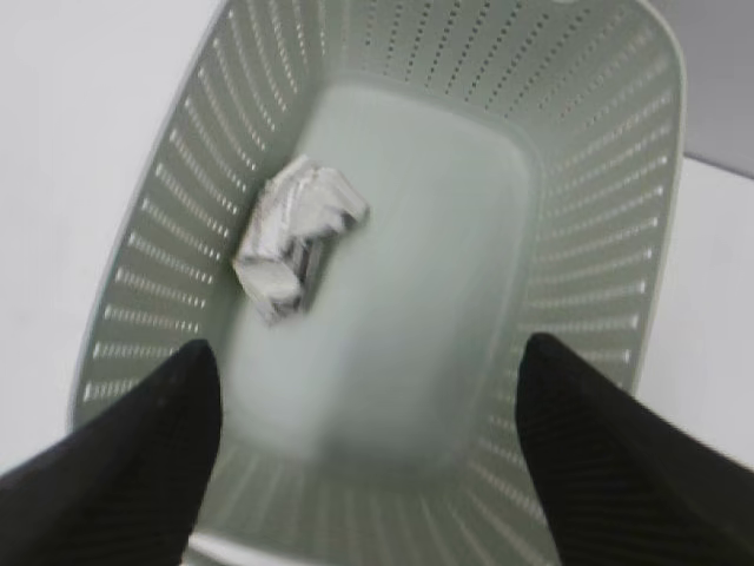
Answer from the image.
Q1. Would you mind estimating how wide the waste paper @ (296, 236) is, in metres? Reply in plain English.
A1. Measured across, the waste paper @ (296, 236) comes to 0.037 metres.

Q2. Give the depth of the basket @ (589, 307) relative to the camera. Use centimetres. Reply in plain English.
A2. Relative to the camera, the basket @ (589, 307) sits at a depth of 19.9 centimetres.

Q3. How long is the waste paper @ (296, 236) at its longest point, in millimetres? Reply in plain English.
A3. In the real world, the longest dimension of the waste paper @ (296, 236) is about 66 millimetres.

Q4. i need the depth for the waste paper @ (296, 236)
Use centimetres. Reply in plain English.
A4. Seen from the camera, the waste paper @ (296, 236) lies at a depth of 24.5 centimetres.

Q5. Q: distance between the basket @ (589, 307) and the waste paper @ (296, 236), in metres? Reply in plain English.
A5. The segment joining the basket @ (589, 307) and the waste paper @ (296, 236) has a length of 0.120 metres.

